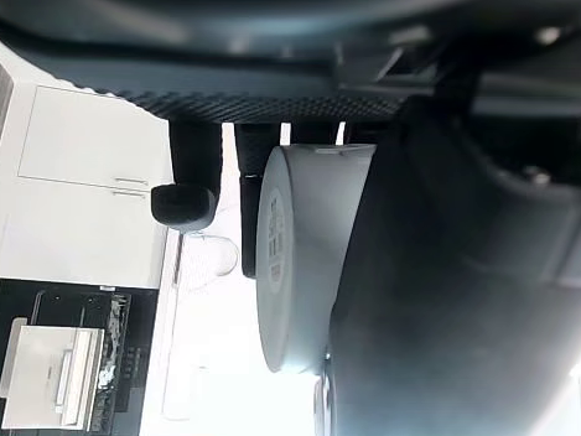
what depth is the point at x=259, y=65 at
No need to be exact. Answer in a sentence.

Looking through the camera, the point at x=259, y=65 is about 0.05 meters away.

What depth would a depth sensor at the camera report for the point at x=312, y=280? No need to be exact. Answer in a sentence.

The point at x=312, y=280 lies at roughly 0.08 meters from the camera.

Farther one, the point at x=249, y=41 or the point at x=255, y=133? Answer in a sentence.

Of the point at x=249, y=41 and the point at x=255, y=133, the more distant from the viewpoint is the point at x=255, y=133.

How far would I have to move to get from the point at x=8, y=119 to the point at x=343, y=364 in a straight line? No need to be exact. Answer in a sentence.

The 3D distance between the point at x=8, y=119 and the point at x=343, y=364 comes to 1.83 meters.

How far from the camera would you say the point at x=527, y=364 is? No need to be exact. Answer in a sentence.

The depth of the point at x=527, y=364 is 0.05 meters.

Does the point at x=8, y=119 or the point at x=343, y=364 sit farther from the camera? Answer in a sentence.

In this photo, of the point at x=8, y=119 and the point at x=343, y=364, the more distant one is the point at x=8, y=119.

dist the point at x=255, y=133 to the point at x=527, y=364? No need to be exact. Answer in a sentence.

The distance of the point at x=255, y=133 from the point at x=527, y=364 is about 0.09 meters.

